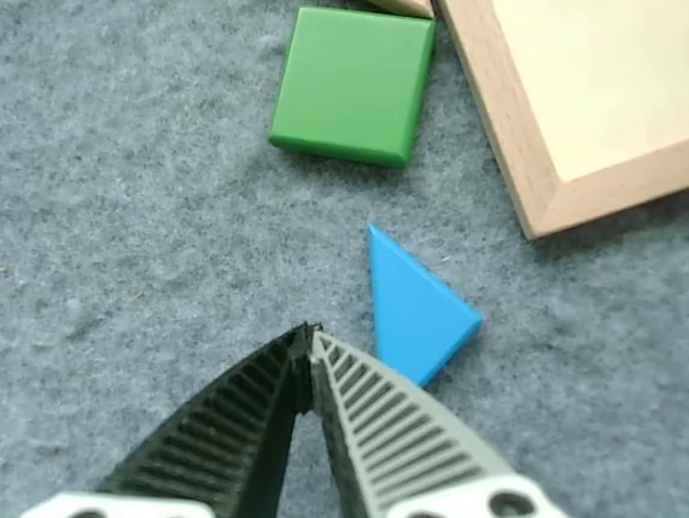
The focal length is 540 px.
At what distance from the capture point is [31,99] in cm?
15.6

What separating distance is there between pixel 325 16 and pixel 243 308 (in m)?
0.076

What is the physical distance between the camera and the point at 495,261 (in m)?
0.134

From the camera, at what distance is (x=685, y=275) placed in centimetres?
12.7

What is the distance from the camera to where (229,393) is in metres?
0.100

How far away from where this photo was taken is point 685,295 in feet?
0.415

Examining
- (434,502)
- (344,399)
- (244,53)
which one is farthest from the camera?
(244,53)

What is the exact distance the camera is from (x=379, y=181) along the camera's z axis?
0.458 feet

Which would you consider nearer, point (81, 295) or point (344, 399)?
point (344, 399)

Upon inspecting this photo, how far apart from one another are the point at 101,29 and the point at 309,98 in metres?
0.069

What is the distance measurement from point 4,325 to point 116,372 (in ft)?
0.121

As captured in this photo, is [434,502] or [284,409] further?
[284,409]

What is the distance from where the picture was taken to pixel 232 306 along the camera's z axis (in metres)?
0.143

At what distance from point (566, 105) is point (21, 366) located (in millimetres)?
158

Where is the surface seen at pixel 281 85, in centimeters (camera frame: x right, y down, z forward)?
(-1.6, -4.3, 13.6)

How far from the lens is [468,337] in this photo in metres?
0.125

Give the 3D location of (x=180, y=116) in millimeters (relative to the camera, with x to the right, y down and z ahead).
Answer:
(-45, -39, 149)
